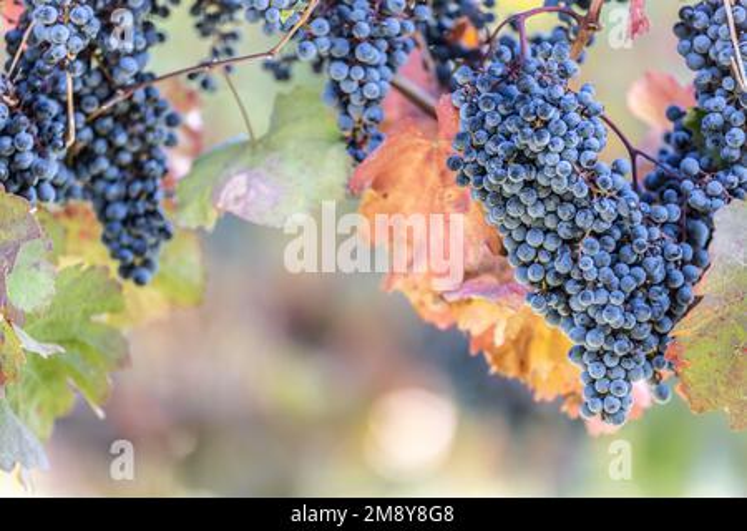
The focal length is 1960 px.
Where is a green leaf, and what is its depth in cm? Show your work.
Location: (269, 168)
Edge pixels: (176, 216), (339, 133)
Apparent size = √((339 - 176)² + (216 - 133)²) = 183 px
True size ≈ 10.6 cm
Distance from the camera = focal length × true size / apparent size = 1960 × 10.6 / 183 = 113.5 cm
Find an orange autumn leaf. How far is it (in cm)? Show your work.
Location: (480, 258)
Edge pixels: (387, 138), (550, 397)
Apparent size = √((550 - 387)² + (397 - 138)²) = 306 px
True size ≈ 17.4 cm
Distance from the camera = focal length × true size / apparent size = 1960 × 17.4 / 306 = 111.5 cm
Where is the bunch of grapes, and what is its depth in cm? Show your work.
Location: (571, 219)
Edge pixels: (495, 53), (661, 399)
Apparent size = √((661 - 495)² + (399 - 53)²) = 384 px
True size ≈ 19.4 cm
Distance from the camera = focal length × true size / apparent size = 1960 × 19.4 / 384 = 99.0 cm
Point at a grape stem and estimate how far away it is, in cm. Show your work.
Location: (523, 25)
Edge pixels: (487, 42), (570, 9)
Apparent size = √((570 - 487)² + (42 - 9)²) = 89 px
True size ≈ 4.7 cm
Distance from the camera = focal length × true size / apparent size = 1960 × 4.7 / 89 = 103.5 cm
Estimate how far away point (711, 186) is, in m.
1.01
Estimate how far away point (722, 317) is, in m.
0.99
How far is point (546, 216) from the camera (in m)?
0.99
